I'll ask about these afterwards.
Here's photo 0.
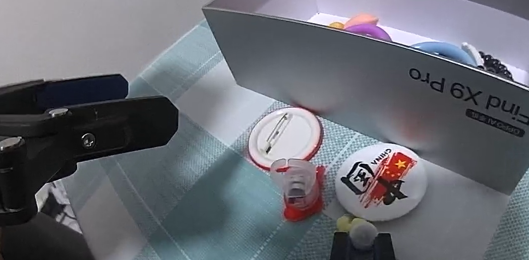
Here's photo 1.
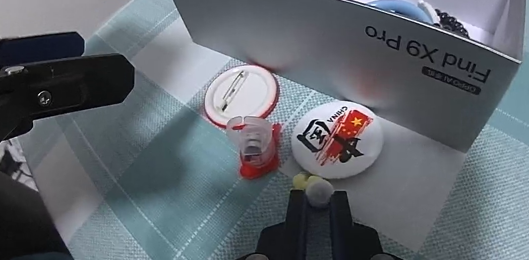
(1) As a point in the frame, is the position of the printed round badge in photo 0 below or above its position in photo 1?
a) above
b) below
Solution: b
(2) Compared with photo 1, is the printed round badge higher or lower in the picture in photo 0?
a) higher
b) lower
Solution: b
